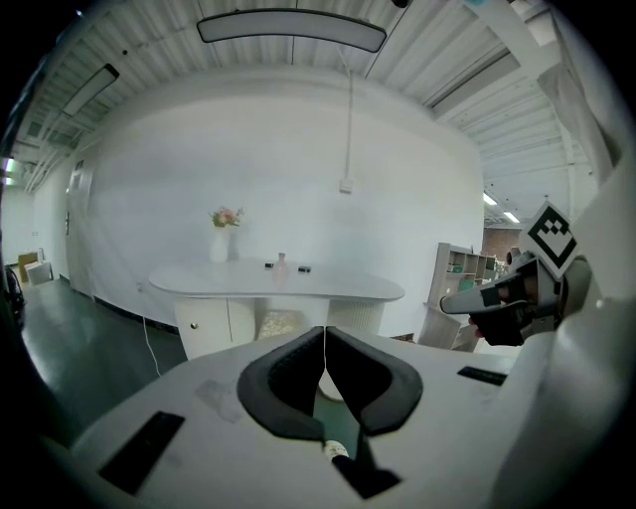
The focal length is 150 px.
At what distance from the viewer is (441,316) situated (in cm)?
108.8

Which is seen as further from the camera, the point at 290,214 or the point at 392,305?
the point at 392,305

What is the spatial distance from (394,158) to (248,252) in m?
1.33

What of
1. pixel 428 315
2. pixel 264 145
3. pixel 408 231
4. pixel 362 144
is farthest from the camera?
pixel 428 315

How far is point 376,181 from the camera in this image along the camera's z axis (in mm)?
1037

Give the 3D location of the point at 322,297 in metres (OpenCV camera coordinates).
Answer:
(0.009, 0.155, 0.514)

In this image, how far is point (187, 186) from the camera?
2.689ft

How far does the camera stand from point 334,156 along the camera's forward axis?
3.170ft

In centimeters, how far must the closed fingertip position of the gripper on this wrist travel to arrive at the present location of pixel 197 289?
48.5

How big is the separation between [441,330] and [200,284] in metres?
1.75

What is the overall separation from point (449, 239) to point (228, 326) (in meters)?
1.87

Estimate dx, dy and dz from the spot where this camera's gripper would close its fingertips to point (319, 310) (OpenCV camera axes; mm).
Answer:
(-11, 370, 961)

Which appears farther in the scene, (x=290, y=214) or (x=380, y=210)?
(x=380, y=210)

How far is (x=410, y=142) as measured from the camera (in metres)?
1.04

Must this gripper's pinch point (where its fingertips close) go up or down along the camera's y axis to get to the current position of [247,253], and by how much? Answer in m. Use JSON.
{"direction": "up", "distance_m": 0.058}

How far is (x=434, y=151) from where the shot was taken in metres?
1.09

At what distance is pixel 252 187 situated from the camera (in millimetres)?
910

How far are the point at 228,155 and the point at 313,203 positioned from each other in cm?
70.9

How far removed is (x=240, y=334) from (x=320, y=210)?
861mm

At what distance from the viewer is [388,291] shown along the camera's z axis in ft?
1.95

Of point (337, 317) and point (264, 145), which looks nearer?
point (337, 317)

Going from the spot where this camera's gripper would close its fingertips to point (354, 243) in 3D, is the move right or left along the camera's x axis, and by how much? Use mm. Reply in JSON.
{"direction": "right", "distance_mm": 241}

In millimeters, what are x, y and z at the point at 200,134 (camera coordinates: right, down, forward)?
(-909, -908, 774)

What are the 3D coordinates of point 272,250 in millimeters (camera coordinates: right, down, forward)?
(-317, -25, 982)

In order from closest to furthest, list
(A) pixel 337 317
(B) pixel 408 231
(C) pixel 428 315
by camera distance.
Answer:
1. (A) pixel 337 317
2. (B) pixel 408 231
3. (C) pixel 428 315

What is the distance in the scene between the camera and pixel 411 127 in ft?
3.38

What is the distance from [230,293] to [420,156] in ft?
5.59
